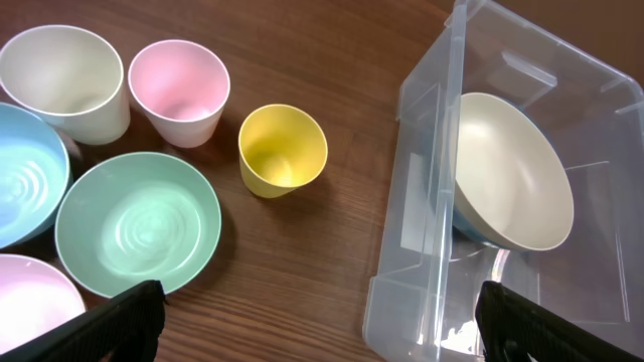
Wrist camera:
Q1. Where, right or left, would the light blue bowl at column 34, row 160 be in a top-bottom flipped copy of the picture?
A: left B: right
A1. A

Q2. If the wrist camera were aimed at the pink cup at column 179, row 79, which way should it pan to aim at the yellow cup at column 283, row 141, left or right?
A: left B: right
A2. B

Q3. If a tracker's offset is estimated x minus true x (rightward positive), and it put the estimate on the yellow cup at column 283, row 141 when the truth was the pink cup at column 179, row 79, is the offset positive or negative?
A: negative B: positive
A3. B

